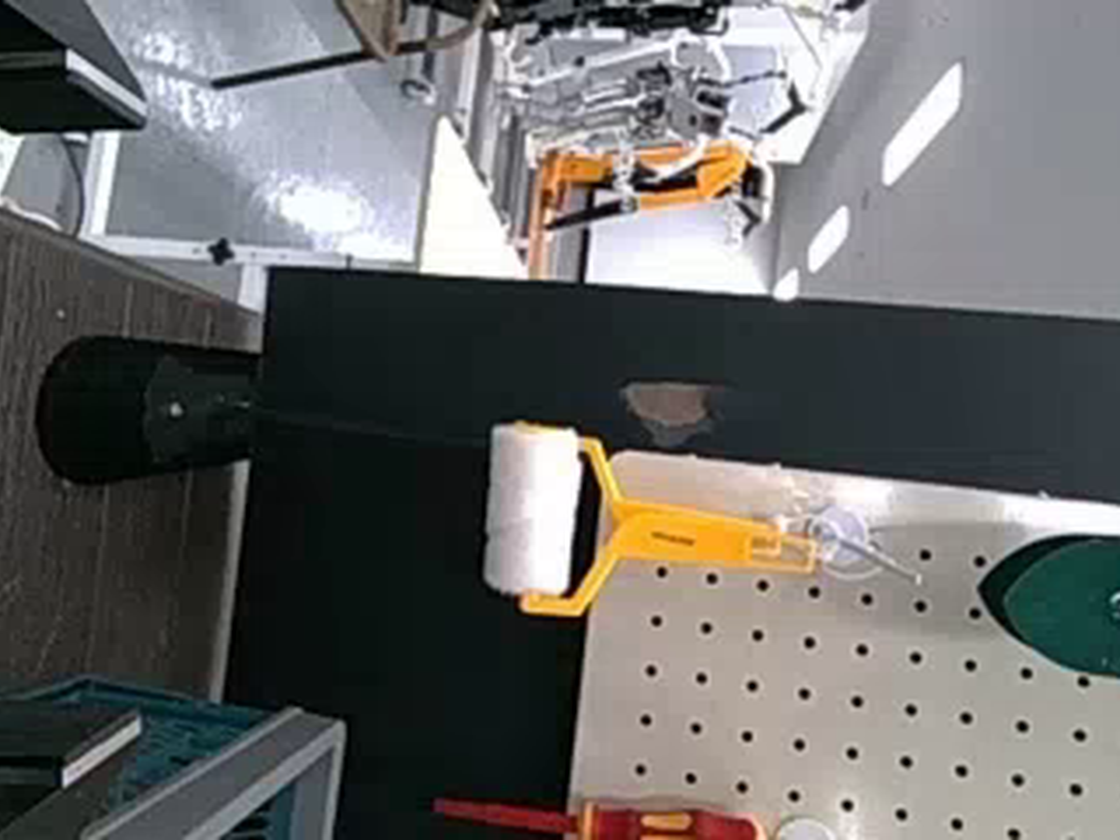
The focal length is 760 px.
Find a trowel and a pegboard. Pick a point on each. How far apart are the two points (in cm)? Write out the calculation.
Trowel: at (1100, 614), depth ≈ 32.7 cm
Pegboard: at (754, 673), depth ≈ 43.8 cm
Difference across the image ≈ 13.3 cm
Depth difference = 43.8 - 32.7 = 11.1 cm
Total distance = √(difference across the image² + depth difference²) = √(13.3² + 11.1²) = 17.3 cm
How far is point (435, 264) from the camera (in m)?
1.125
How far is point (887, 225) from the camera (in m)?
3.663
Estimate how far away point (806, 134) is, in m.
4.864
